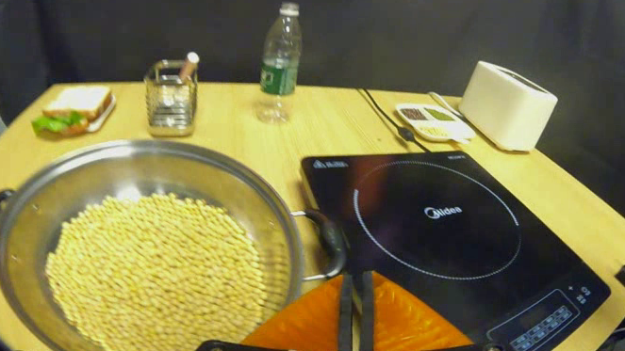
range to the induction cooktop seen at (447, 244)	0.26 m
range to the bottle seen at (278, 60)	0.45 m
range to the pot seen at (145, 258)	0.24 m
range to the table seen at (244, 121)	0.51 m
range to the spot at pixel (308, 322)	0.11 m
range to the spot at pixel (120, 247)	0.24 m
